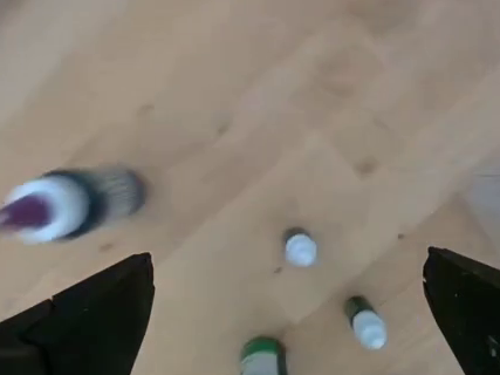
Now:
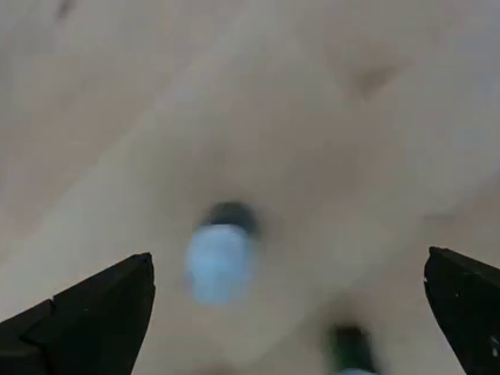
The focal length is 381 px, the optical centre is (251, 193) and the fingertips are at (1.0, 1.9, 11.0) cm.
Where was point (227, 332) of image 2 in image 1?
[291, 300]
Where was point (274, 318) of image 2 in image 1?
[318, 292]
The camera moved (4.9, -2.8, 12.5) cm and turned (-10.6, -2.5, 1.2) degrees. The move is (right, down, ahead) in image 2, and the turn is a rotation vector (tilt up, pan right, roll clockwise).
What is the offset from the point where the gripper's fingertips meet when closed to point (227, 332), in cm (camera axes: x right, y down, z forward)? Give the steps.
In image 1: (291, 300)
Lens distortion: small
With the camera's turn undone = (291, 300) rotated by (10.6, 2.5, -1.2) degrees = (308, 226)
Disparity in y = 226 - 332 = -106 px
Pixels from centre = 226 - 193 = 33 px
Depth = (focal length × move down - pixels from centre × move ahead) / disparity = (381 × (-2.8) - 33 × 12.5) / (-106) = (-1066.8 - 412.5) / (-106) = -1479.3 / (-106) = 14.0 cm
Right of the camera = (x - centre x) × depth / focal length = (227 - 251) × 14.0 / 381 = -0.9 cm
Down from the camera = (y - centre y) × depth / focal length = (332 - 193) × 14.0 / 381 = 5.1 cm
Offset = (right, down, depth) - fingertips = (-0.9, 5.1, 14.0) - (1.0, 1.9, 11.0) = (-1.9, 3.2, 3.0) cm
Is that point where the fingertips would close? no
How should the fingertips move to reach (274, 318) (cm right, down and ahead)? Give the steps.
In image 1: (318, 292)
Lens distortion: small
With the camera's turn undone = (318, 292) rotated by (10.6, 2.5, -1.2) degrees = (334, 218)
Disparity in y = 218 - 318 = -100 px
Pixels from centre = 218 - 193 = 25 px
Depth = (focal length × move down - pixels from centre × move ahead) / disparity = (381 × (-2.8) - 25 × 12.5) / (-100) = (-1066.8 - 312.5) / (-100) = -1379.3 / (-100) = 13.8 cm
Right of the camera = (x - centre x) × depth / focal length = (274 - 251) × 13.8 / 381 = 0.8 cm
Down from the camera = (y - centre y) × depth / focal length = (318 - 193) × 13.8 / 381 = 4.5 cm
Offset = (right, down, depth) - fingertips = (0.8, 4.5, 13.8) - (1.0, 1.9, 11.0) = (-0.2, 2.6, 2.8) cm
Is that point where the fingertips would close? no
